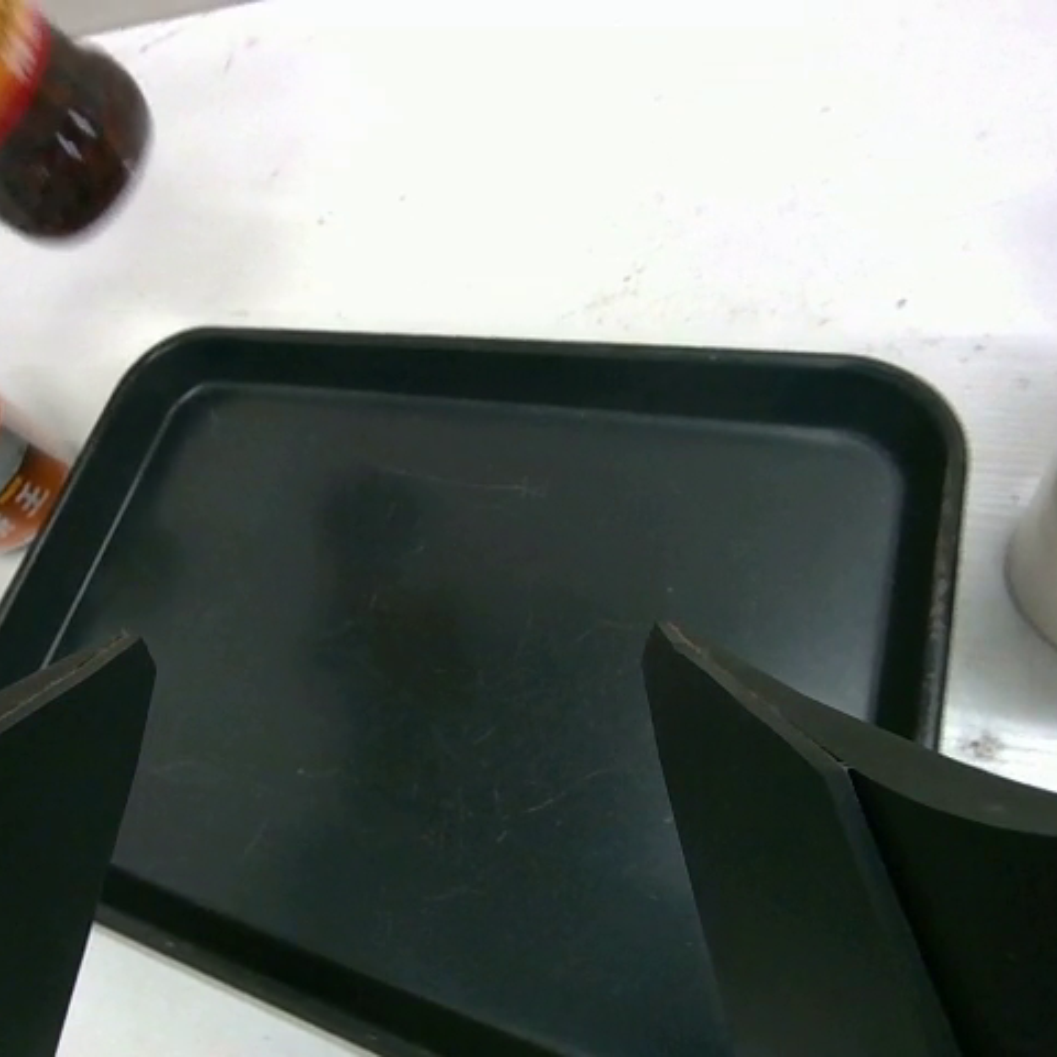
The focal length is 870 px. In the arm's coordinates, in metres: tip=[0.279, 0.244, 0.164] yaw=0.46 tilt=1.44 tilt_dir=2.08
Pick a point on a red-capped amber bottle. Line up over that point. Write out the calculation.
Red-capped amber bottle: at (7, 104)
Going straight down, the gripper lands at: (576, 832)
Gap right in the picture ≈ -0.104 m
Gap up in the picture ≈ 0.168 m
Picture right, in the arm's axes = (cos(yaw), sin(yaw)) = (cos(0.46), sin(0.46)) = (0.896, 0.444)
Picture up, in the arm's axes = (-sin(yaw), cos(yaw)) = (-0.444, 0.896)
Move = gap right × picture right + gap up × picture up = -0.104 × (0.896, 0.444) + 0.168 × (-0.444, 0.896) = (-0.168, 0.104) m
Target = tip + move = (0.279, 0.244) + (-0.168, 0.104) = (0.111, 0.348) m
Length of the move = √((-0.168)² + 0.104²) = 0.198 m
Already lined up (within 0.02 m)? 0.198 ≥ 0.02, so no
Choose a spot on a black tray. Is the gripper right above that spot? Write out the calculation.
Black tray: at (393, 560)
Going straight down, the gripper lands at: (576, 832)
Gap right in the picture ≈ -0.060 m
Gap up in the picture ≈ 0.107 m
Picture right, in the arm's axes = (cos(yaw), sin(yaw)) = (cos(0.46), sin(0.46)) = (0.896, 0.444)
Picture up, in the arm's axes = (-sin(yaw), cos(yaw)) = (-0.444, 0.896)
Move = gap right × picture right + gap up × picture up = -0.060 × (0.896, 0.444) + 0.107 × (-0.444, 0.896) = (-0.101, 0.069) m
Target = tip + move = (0.279, 0.244) + (-0.101, 0.069) = (0.178, 0.313) m
Length of the move = √((-0.101)² + 0.069²) = 0.122 m
Lined up (within 0.02 m)? 0.122 ≥ 0.02, so no
